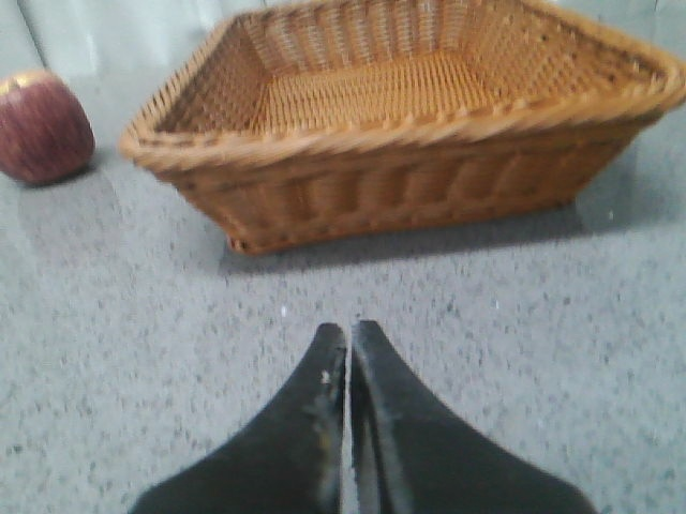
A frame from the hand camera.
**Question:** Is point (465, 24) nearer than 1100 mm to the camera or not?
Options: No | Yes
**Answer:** Yes

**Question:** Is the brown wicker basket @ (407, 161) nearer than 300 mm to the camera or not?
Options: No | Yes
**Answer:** Yes

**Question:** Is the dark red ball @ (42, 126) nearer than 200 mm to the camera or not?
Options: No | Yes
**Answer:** No

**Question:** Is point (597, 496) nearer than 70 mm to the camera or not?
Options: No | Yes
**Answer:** No

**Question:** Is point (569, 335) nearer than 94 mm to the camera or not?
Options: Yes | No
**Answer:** No

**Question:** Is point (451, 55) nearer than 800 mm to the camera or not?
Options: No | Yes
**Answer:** Yes

